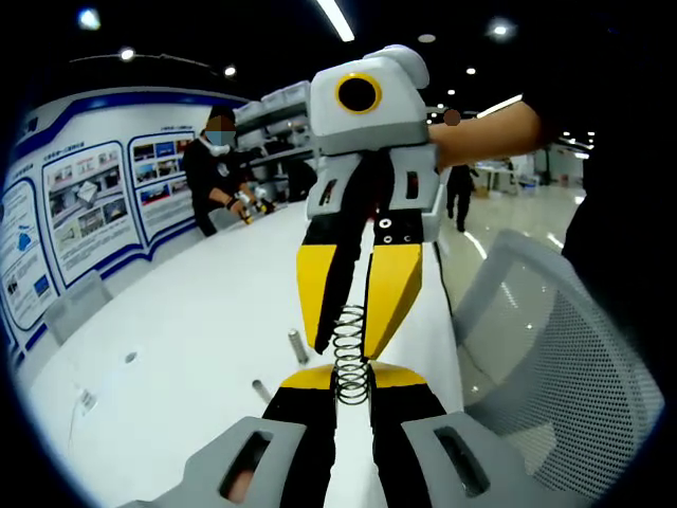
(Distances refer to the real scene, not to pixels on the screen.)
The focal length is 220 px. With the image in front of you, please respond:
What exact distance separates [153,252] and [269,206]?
53.90 inches

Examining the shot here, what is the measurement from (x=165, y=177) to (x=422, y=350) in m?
2.574

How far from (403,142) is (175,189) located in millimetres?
2558

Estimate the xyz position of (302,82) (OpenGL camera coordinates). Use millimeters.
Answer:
(-440, 1821, -1737)

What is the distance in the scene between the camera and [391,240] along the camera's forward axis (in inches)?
3.78

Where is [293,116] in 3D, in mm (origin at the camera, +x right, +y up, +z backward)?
(-632, 1756, -2306)

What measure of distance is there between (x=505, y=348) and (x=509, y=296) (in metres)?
0.067

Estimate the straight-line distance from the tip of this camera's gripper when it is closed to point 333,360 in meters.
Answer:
0.192

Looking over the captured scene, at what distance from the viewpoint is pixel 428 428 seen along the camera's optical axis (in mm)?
49

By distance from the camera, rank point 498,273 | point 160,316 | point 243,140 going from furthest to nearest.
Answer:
point 243,140, point 160,316, point 498,273

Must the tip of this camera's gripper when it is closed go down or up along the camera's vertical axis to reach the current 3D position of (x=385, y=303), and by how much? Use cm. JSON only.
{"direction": "up", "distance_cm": 4.2}

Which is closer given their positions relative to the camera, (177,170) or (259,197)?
(259,197)

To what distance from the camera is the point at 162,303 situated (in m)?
0.491

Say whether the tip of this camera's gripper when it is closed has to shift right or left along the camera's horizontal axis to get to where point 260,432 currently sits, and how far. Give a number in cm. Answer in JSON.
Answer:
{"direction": "left", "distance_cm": 2.9}

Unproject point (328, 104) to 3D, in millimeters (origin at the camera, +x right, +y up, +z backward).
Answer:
(-10, 97, -115)

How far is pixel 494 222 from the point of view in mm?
2654

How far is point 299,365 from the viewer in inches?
11.24

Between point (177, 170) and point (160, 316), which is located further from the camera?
point (177, 170)

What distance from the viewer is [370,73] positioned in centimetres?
9.6

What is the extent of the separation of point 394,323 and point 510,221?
3.532 metres

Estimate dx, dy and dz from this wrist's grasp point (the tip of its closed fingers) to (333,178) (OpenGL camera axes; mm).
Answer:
(-11, 111, -22)

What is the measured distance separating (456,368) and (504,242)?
0.179 meters

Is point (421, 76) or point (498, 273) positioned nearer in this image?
point (421, 76)

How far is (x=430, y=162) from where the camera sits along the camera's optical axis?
0.119m

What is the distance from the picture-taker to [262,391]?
19.5cm

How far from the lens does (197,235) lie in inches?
83.77

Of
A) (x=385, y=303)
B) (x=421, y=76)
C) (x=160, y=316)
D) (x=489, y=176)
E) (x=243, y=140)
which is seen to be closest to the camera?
(x=385, y=303)
